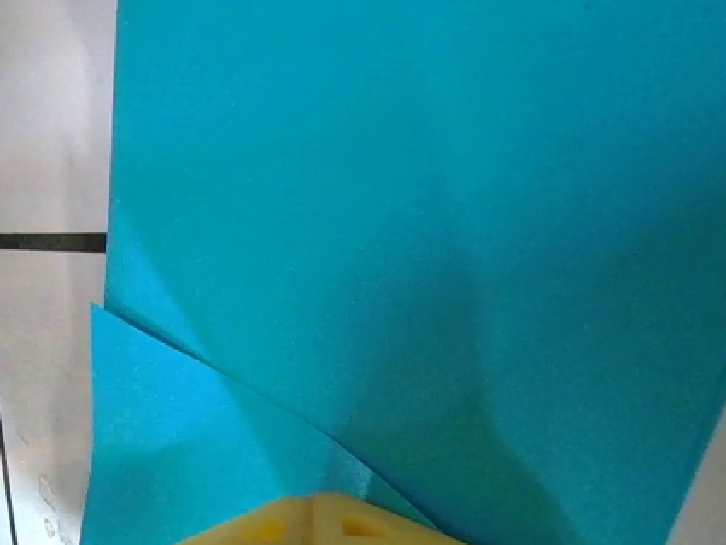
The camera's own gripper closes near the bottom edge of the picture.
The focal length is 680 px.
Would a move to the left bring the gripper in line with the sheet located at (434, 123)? no
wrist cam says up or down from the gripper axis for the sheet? up
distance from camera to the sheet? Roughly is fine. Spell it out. seven centimetres
